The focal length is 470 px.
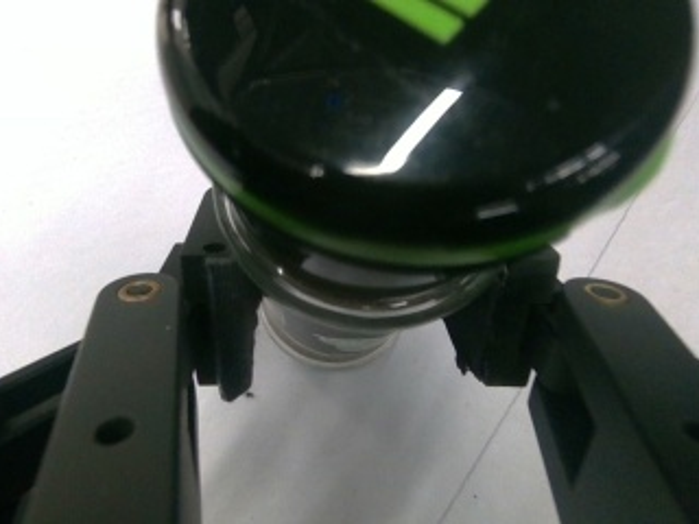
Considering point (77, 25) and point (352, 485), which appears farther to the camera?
point (77, 25)

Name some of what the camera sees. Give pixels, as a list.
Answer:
- clear glass jar [333,317]

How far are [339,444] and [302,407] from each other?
1.4 centimetres

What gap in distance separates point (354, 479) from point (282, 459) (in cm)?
1.9

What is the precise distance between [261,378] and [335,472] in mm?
31

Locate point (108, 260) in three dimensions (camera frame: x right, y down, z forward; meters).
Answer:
(-0.070, 0.000, 0.133)

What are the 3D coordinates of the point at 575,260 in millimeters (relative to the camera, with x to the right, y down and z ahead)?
(67, 0, 146)

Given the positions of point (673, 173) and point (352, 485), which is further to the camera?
point (673, 173)

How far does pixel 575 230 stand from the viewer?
0.488 ft

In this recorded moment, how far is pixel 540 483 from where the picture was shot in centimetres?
12.7

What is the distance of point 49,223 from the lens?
0.133 metres

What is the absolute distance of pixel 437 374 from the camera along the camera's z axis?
0.435ft

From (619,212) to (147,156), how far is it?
147 mm

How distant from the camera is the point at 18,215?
0.436ft

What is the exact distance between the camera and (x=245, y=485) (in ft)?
0.392

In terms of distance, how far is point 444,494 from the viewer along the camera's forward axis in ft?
0.406

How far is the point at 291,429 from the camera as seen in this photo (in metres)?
0.125

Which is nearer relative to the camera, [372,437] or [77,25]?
[372,437]
